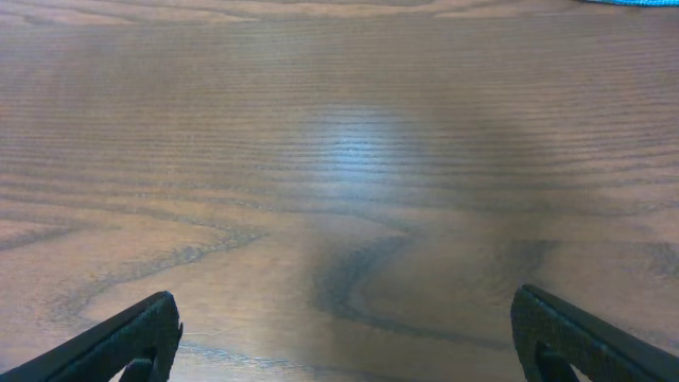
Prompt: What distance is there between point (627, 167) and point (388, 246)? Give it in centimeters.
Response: ~15.0 centimeters

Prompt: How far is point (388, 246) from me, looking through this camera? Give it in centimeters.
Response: Looks like 18.7 centimeters.

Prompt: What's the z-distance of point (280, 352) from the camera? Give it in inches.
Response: Approximately 6.5 inches.

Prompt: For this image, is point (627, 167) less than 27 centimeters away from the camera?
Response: Yes

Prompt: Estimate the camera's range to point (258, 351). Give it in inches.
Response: Roughly 6.6 inches from the viewpoint.

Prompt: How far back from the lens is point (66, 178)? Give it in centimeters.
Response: Its depth is about 21.8 centimeters.

